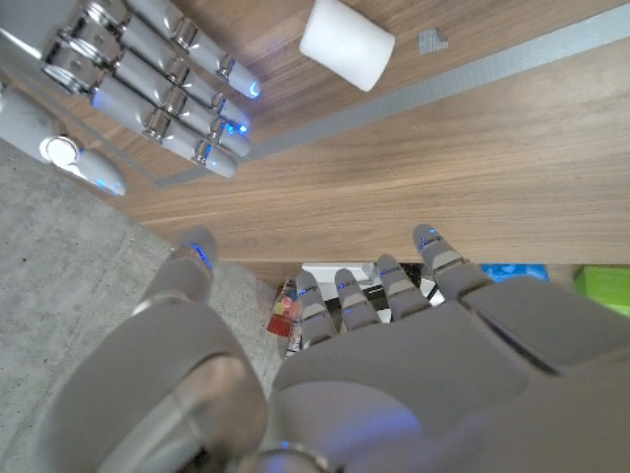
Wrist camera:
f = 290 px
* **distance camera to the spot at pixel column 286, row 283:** 88.4 centimetres
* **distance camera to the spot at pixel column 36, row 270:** 49.1 centimetres
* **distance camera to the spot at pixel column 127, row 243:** 61.9 centimetres
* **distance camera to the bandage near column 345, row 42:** 18.2 centimetres
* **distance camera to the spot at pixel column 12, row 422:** 45.6 centimetres
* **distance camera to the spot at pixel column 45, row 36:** 15.0 centimetres
